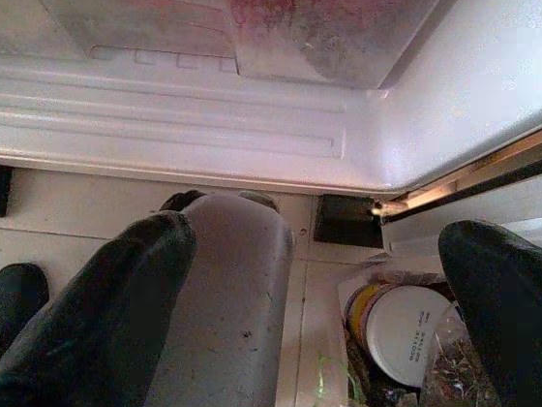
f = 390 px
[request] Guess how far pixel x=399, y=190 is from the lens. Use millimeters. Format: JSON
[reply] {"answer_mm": 434}
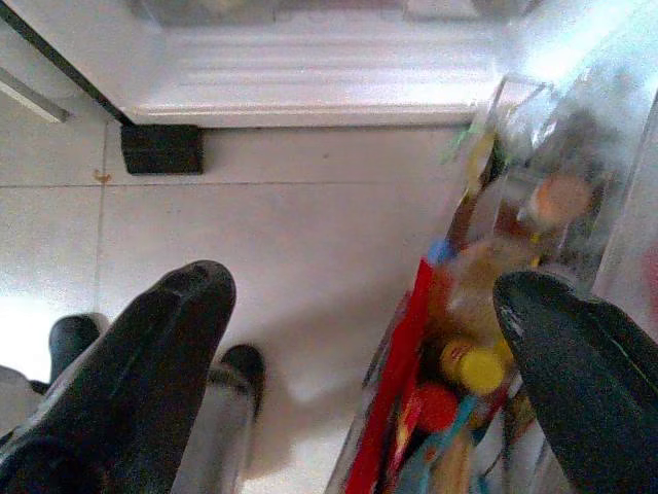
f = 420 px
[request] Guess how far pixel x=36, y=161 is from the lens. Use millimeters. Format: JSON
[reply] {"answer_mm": 648}
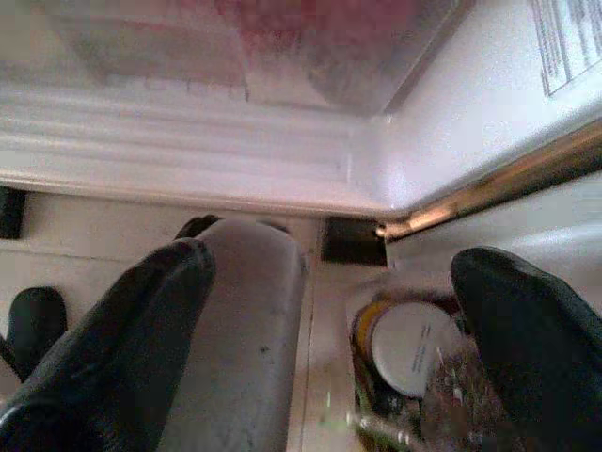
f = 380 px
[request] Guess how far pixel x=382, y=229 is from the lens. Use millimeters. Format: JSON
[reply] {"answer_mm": 487}
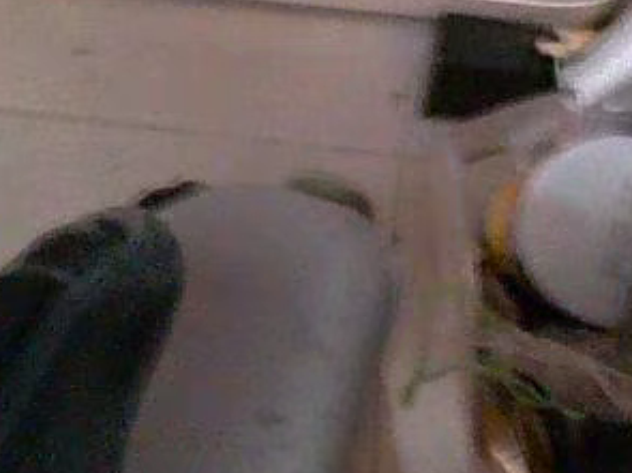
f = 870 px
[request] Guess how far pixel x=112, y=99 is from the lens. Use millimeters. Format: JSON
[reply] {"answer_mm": 559}
